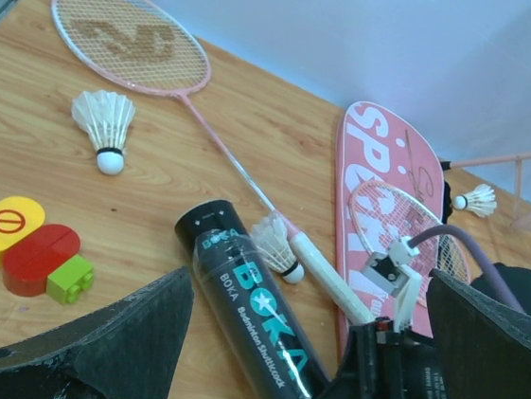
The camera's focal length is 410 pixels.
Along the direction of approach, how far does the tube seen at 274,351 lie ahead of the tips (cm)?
approx. 6.5 cm
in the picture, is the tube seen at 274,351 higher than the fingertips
no
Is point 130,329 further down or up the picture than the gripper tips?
down
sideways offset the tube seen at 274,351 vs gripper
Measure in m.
left by 0.034 m
